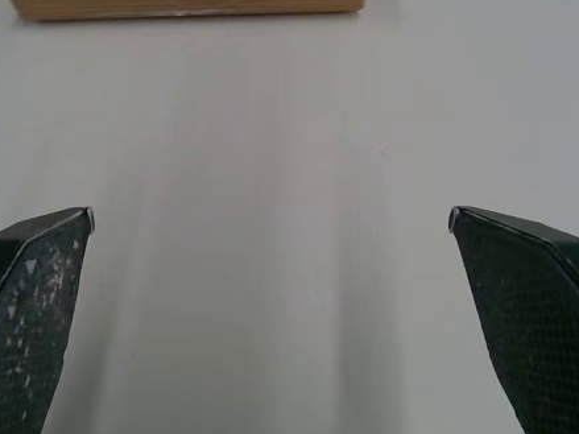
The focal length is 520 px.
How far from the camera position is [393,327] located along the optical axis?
0.495 ft

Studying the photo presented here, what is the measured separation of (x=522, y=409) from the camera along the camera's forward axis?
0.275 ft

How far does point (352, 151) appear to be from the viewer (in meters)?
0.18

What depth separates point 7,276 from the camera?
0.210 feet

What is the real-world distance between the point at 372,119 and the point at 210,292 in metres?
0.09

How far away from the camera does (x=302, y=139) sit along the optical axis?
7.22 inches

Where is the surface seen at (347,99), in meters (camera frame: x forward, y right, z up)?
(0.194, 0.021, 0.044)

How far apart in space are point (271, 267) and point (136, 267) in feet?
0.14

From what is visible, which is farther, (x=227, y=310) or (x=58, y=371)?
(x=227, y=310)

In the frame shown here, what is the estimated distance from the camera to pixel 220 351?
0.482 ft

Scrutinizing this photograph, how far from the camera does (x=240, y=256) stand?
161 mm

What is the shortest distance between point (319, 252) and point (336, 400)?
43 millimetres

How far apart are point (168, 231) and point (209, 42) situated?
0.293ft

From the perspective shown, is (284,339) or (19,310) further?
(284,339)

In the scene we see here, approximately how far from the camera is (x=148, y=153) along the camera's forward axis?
0.18 m

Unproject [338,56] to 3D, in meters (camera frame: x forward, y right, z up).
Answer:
(0.206, 0.019, 0.064)

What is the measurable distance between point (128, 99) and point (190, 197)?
0.169 feet

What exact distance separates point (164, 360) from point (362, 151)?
0.09m

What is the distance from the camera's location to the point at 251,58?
0.670 feet

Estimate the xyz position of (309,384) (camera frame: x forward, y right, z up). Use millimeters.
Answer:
(145, 5, -45)
